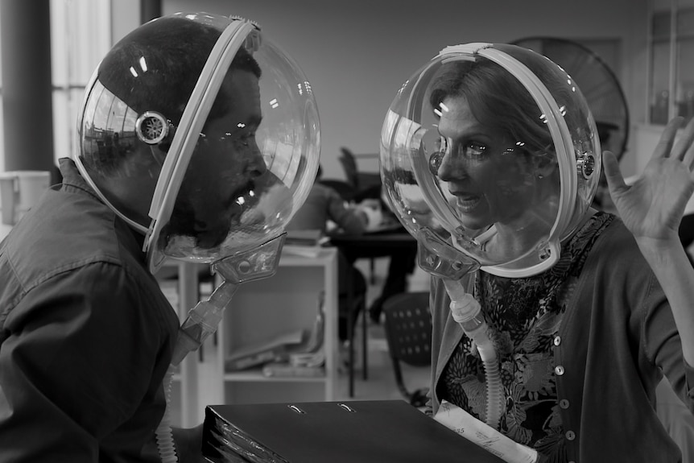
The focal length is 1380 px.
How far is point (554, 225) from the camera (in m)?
2.54
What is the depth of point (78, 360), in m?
2.36
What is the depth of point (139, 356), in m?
2.40
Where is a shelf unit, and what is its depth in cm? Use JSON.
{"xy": [258, 325], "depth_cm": 473.2}
